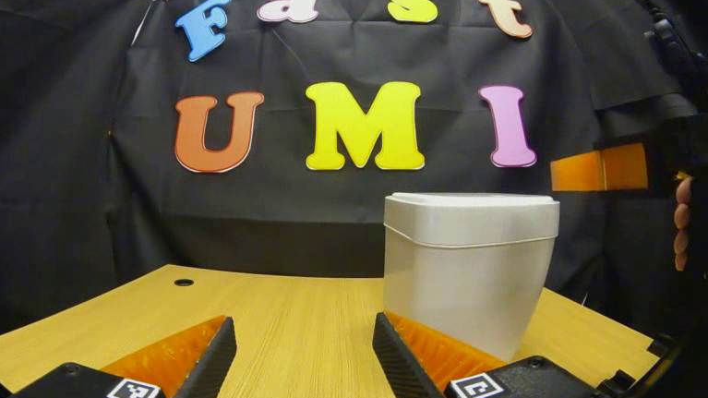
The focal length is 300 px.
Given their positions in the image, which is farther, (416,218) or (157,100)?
(157,100)

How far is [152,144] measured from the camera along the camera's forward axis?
0.732m

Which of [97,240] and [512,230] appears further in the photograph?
[97,240]

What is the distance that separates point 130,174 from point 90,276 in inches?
15.83

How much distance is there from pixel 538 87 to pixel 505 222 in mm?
798

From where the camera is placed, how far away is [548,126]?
75.1cm

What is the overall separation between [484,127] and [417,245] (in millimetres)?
643

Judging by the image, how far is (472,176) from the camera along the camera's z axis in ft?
2.477

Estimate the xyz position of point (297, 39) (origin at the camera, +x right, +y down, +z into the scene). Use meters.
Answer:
(-0.154, -0.567, 0.783)

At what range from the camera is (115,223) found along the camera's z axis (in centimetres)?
70.5

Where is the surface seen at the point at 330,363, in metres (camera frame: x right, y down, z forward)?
(-0.024, 0.266, 0.360)

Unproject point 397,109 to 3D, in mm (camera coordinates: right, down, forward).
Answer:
(126, -277, 773)

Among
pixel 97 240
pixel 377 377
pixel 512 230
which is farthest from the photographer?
pixel 97 240

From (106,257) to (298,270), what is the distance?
635 millimetres

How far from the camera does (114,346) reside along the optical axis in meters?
0.274

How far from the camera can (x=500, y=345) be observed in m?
0.285

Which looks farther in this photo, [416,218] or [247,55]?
[247,55]

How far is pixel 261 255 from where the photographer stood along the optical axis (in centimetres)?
74.8

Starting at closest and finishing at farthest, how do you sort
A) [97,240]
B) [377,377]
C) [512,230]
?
1. [512,230]
2. [377,377]
3. [97,240]

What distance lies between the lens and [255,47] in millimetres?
780

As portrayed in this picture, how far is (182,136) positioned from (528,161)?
102.6cm

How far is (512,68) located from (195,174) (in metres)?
1.055

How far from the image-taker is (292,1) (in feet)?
2.499
